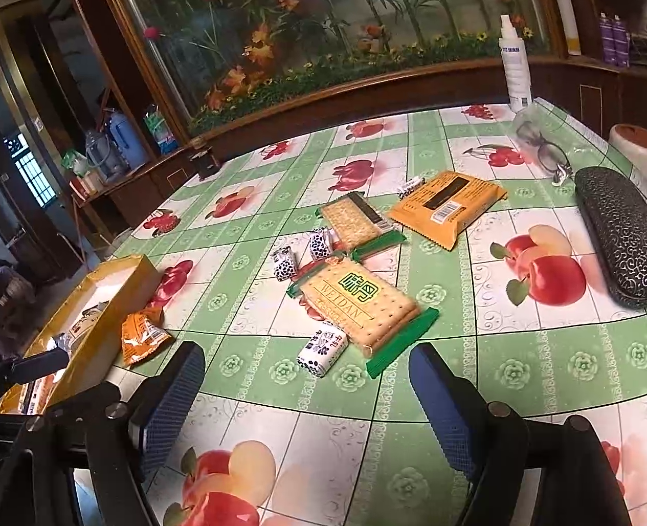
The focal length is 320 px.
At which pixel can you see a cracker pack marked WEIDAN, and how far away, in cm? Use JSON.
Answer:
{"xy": [360, 306], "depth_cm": 21.3}

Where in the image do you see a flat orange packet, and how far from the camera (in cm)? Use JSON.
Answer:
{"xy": [447, 203], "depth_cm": 26.9}

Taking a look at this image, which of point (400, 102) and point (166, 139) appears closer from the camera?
point (400, 102)

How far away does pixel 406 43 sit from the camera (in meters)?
0.996

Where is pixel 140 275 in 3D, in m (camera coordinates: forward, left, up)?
(0.340, 0.223, -0.015)

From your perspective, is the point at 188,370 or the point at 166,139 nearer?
the point at 188,370

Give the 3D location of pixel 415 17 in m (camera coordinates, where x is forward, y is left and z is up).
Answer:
(0.927, -0.381, 0.963)

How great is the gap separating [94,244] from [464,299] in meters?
2.663

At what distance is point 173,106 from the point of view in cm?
131.2

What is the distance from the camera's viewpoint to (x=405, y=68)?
1037 mm

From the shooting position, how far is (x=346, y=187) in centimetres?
39.6

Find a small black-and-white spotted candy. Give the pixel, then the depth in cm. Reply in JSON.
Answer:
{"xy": [322, 351], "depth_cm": 20.1}

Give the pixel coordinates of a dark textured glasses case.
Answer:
(624, 236)

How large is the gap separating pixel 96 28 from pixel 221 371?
1902 mm

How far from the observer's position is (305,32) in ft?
3.401

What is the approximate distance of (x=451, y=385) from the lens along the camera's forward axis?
3.17 inches

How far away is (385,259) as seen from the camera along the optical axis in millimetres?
269

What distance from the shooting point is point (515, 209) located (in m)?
0.258

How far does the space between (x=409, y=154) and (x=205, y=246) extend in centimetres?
31.0

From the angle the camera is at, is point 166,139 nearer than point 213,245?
No

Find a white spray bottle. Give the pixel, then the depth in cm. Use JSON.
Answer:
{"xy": [514, 61], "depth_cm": 35.9}

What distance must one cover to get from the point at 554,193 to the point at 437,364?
0.280m
